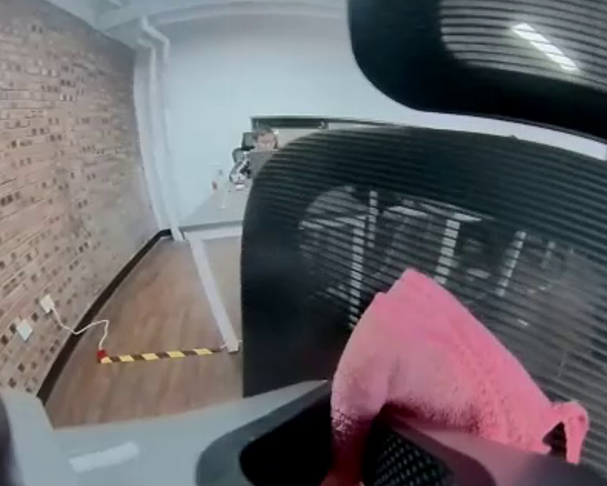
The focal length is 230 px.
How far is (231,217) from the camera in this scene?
95.1 centimetres

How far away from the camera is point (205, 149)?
2689 millimetres

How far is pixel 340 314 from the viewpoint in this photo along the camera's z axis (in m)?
0.135

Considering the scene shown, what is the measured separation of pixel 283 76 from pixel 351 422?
3.156 meters

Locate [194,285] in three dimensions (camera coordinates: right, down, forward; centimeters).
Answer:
(-93.6, 33.8, 193.5)

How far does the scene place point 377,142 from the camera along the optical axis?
0.125 meters

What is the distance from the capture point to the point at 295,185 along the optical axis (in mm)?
159

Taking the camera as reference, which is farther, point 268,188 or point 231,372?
point 231,372

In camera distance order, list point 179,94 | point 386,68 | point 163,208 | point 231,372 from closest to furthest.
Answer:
point 386,68, point 231,372, point 179,94, point 163,208

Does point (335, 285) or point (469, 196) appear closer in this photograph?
point (469, 196)

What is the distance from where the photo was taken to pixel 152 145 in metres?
2.590

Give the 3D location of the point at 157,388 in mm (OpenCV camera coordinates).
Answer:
(-804, 722, 1024)

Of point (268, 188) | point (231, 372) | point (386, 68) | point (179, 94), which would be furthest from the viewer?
point (179, 94)

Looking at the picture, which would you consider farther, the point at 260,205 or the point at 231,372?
the point at 231,372

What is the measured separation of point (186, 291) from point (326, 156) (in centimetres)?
201.2

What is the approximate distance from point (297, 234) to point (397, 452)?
0.131m

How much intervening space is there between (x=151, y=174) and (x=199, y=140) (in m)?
0.732

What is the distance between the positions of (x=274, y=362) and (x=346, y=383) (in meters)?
0.106

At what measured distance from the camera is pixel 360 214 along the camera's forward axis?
0.423 ft

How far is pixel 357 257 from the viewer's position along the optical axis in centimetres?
13.0

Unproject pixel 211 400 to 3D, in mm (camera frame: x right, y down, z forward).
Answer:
(-473, 728, 958)

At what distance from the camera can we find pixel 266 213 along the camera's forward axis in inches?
6.87

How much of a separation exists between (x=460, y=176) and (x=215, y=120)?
3053 millimetres
